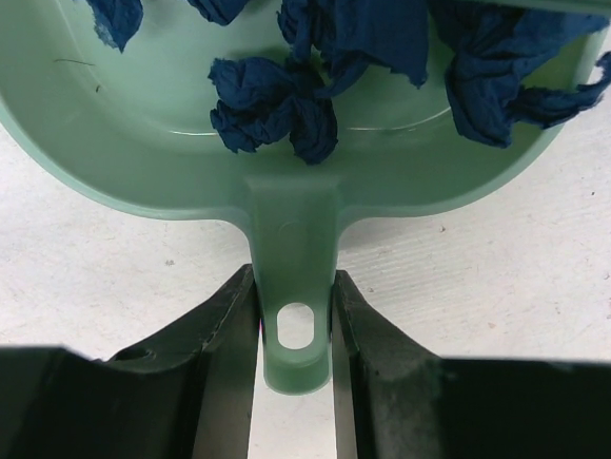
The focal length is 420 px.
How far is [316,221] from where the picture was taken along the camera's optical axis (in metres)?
0.121

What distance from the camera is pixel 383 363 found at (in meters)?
0.070

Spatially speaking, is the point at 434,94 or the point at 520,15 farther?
the point at 434,94

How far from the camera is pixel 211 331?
0.088 metres

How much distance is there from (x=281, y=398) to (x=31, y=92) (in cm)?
17.8

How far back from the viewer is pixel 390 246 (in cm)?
16.3

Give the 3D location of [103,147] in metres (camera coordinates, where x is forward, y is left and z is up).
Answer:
(0.119, 0.058, 0.024)

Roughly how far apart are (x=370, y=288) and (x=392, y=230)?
0.030 metres

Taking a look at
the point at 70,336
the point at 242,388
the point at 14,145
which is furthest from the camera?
the point at 70,336

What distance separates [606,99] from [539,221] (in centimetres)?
4.7

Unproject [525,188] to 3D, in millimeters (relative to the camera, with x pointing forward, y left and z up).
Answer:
(148, -79, 15)

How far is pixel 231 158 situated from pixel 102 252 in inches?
2.95

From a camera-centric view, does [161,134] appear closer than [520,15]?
No

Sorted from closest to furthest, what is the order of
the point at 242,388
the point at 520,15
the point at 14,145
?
the point at 520,15 → the point at 242,388 → the point at 14,145

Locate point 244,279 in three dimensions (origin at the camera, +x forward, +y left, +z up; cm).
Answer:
(12.8, 1.9, -1.5)

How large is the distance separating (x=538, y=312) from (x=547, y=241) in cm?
4.0

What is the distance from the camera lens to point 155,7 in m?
0.113

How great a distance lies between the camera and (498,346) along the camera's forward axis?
19.6cm

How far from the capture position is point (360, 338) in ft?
0.278

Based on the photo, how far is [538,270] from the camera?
169 millimetres

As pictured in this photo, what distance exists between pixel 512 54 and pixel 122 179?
4.08 inches

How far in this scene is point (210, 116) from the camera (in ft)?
0.425

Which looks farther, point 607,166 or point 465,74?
point 607,166
